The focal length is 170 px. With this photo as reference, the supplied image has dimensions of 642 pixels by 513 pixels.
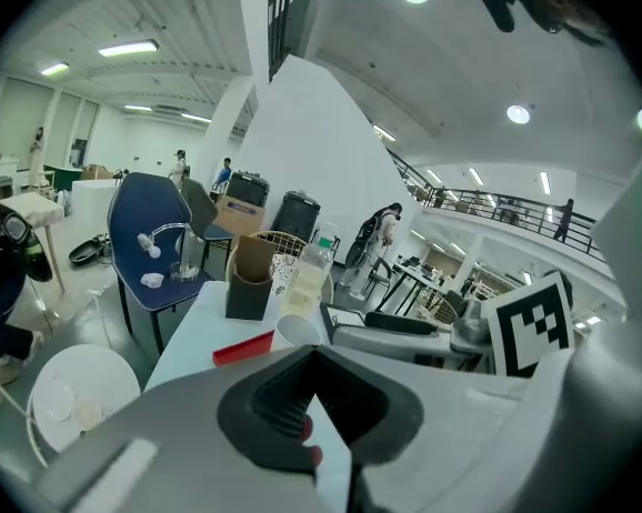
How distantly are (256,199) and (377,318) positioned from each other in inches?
92.76

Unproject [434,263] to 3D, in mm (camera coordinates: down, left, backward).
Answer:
(207, -3689, -4902)

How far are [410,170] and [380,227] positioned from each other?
13.198ft

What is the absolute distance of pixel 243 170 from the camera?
250.0 cm

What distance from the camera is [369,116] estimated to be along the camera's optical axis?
4934 millimetres

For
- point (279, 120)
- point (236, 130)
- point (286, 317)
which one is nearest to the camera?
point (286, 317)

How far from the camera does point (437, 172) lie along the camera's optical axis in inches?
176.51

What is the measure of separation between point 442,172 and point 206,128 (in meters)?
6.82

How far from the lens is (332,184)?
9.724 ft

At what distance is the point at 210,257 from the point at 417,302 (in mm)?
2493

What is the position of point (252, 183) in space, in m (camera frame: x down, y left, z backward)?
(-0.990, 0.908, -2.062)

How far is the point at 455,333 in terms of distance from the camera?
11.0 cm

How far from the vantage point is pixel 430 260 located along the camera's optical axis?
16.604ft

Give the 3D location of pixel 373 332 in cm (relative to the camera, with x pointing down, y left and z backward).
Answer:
(6.0, -4.2, -12.3)

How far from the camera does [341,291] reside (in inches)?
96.62

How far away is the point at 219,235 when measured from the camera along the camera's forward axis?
4.278 ft

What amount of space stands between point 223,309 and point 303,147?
307.4 centimetres

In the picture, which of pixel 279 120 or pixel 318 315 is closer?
pixel 318 315

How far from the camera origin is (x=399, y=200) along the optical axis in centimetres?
341.0

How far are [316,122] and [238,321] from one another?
335.5 centimetres

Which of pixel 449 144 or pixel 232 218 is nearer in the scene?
pixel 232 218

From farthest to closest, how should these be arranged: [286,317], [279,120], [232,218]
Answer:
[279,120], [232,218], [286,317]
